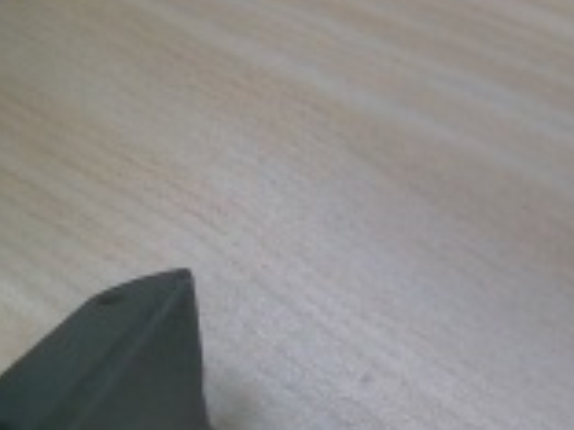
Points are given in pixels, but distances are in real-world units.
What's the length of the vector from pixel (x=351, y=222) to pixel (x=263, y=207)?
Approximately 13 mm
What's the length of the vector from pixel (x=42, y=152) to pixel (x=196, y=417)?
Approximately 54 mm
What's the length of the vector from pixel (x=185, y=314) to pixel (x=64, y=137)?
Approximately 56 mm
Assess if pixel (x=351, y=222) is at a larger distance from the camera than pixel (x=185, y=314). Write 1 for yes and 0 for no.
1
Pixel (x=428, y=413) and pixel (x=42, y=152): which is further from the camera?
Pixel (x=42, y=152)
